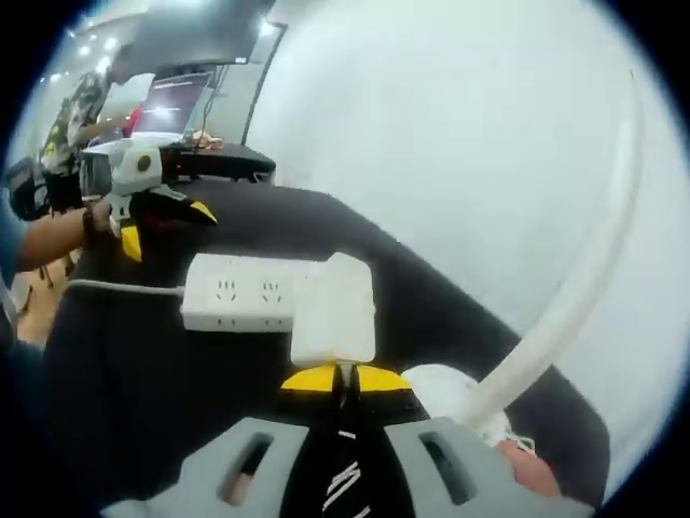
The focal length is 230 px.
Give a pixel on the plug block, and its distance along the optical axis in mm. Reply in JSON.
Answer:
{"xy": [333, 313], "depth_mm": 116}

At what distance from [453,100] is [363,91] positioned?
38.5 centimetres

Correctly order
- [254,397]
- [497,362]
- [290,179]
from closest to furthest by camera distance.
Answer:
[254,397] < [497,362] < [290,179]

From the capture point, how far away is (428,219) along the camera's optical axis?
20.50 inches

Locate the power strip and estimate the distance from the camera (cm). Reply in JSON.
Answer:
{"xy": [243, 303], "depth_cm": 18.4}

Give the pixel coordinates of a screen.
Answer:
(173,107)

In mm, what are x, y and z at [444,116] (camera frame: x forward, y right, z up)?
(447, 244, 362)

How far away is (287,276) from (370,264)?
0.665 ft

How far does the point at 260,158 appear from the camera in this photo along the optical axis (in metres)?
1.331

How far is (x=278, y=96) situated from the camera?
1.340m

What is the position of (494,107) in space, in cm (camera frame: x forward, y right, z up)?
(34.1, 33.0, 34.4)

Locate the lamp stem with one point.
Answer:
(570, 281)

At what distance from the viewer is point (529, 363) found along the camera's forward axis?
103 millimetres

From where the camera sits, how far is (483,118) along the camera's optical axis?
1.215ft

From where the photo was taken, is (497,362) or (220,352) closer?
(220,352)

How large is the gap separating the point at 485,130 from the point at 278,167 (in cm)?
117.5

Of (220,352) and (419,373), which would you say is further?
(419,373)

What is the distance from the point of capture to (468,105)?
39.0 cm

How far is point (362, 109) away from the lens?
0.672 meters

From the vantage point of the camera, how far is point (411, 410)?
6.4cm

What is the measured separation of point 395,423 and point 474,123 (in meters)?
0.566
